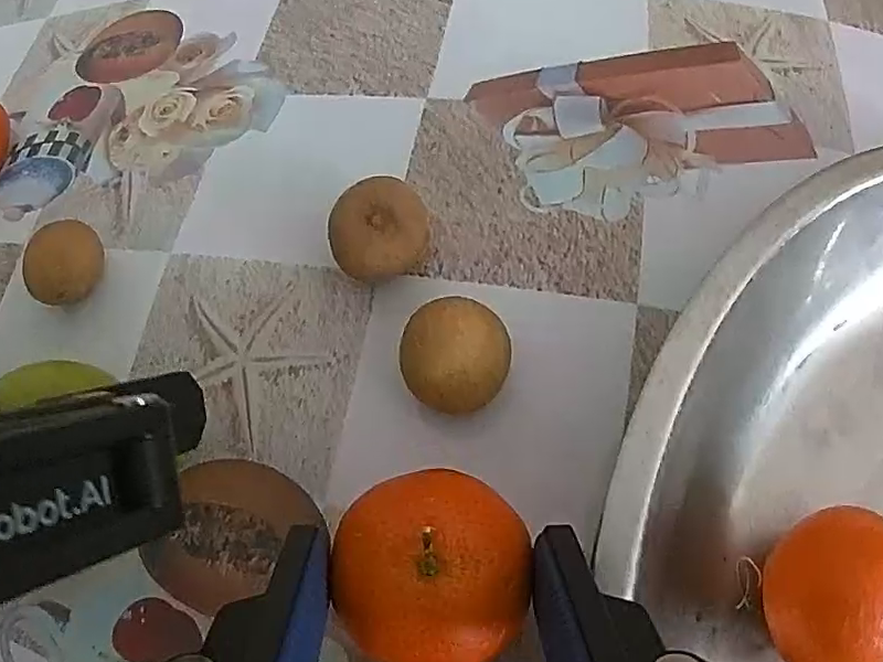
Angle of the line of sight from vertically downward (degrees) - 24°
